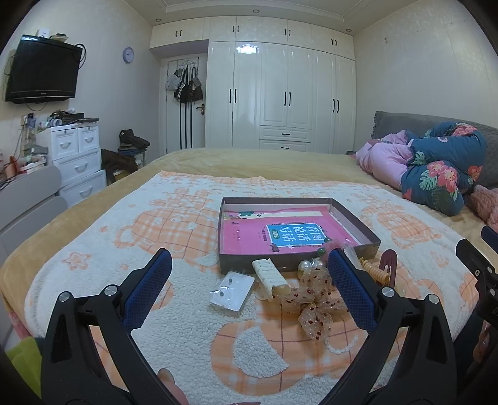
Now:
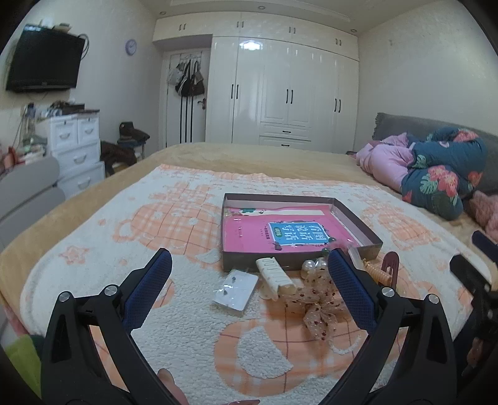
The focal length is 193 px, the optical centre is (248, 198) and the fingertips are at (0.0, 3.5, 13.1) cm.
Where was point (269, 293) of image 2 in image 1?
[264, 293]
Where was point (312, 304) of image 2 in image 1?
[308, 304]
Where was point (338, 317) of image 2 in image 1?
[334, 317]
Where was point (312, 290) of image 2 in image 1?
[308, 290]
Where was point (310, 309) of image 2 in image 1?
[305, 309]
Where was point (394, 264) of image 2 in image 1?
[392, 262]
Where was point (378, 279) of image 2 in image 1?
[376, 278]
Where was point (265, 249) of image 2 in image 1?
[262, 251]
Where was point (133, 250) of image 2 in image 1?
[133, 255]
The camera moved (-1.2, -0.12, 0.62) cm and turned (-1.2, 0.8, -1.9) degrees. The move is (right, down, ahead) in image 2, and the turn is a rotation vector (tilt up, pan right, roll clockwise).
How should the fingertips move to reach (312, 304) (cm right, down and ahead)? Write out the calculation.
Same point in image 1: (308, 304)
Lens distortion: too large to triangulate
Depth ≈ 19.2 cm
Right of the camera ≈ 7.5 cm
Down from the camera ≈ 12.4 cm
From the fingertips = (right, down, depth) − fingertips = (7.5, 12.4, 19.2) − (0.0, 3.5, 13.1) = (7.5, 8.9, 6.1) cm
Would the fingertips close on that exact spot? no
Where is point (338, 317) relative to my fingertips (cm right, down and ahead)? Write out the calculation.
Same point in image 1: (334, 317)
Lens distortion: too large to triangulate
Depth ≈ 18.7 cm
Right of the camera ≈ 11.3 cm
Down from the camera ≈ 14.9 cm
From the fingertips = (right, down, depth) − fingertips = (11.3, 14.9, 18.7) − (0.0, 3.5, 13.1) = (11.3, 11.4, 5.6) cm
Would the fingertips close on that exact spot? no
